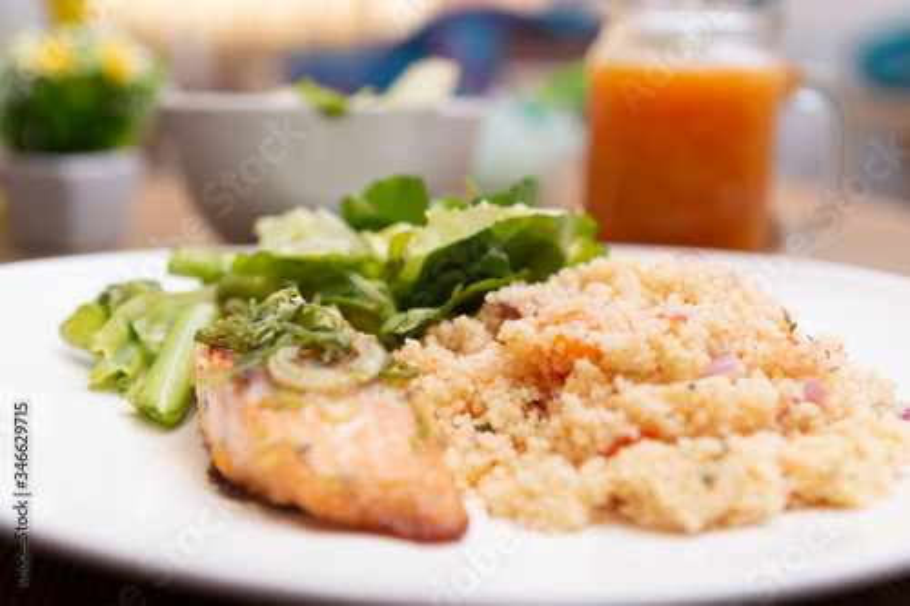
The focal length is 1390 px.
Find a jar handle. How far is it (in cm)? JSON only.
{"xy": [838, 157], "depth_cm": 68.5}
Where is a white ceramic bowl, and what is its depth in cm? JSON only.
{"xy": [308, 150], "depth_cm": 61.8}
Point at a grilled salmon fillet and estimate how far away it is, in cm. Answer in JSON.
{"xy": [330, 452], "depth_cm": 34.2}
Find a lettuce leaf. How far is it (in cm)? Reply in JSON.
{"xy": [126, 330], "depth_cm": 44.0}
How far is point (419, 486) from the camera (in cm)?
33.8
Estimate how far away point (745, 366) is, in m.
0.377
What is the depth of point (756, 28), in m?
0.644
